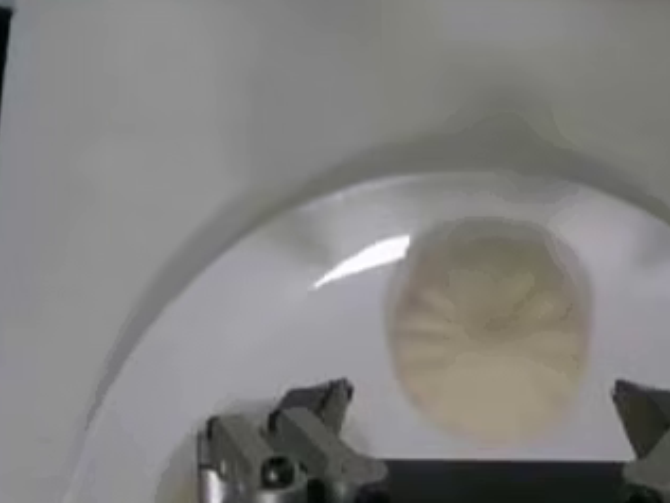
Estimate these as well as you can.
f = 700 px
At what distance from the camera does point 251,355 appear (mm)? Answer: About 297 millimeters.
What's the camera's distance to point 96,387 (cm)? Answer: About 31.8 centimeters.
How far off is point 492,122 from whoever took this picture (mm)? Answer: About 309 millimeters.
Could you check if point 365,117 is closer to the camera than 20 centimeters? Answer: No.
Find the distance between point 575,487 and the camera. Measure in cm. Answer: About 15.1 centimeters.
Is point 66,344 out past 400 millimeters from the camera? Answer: No.
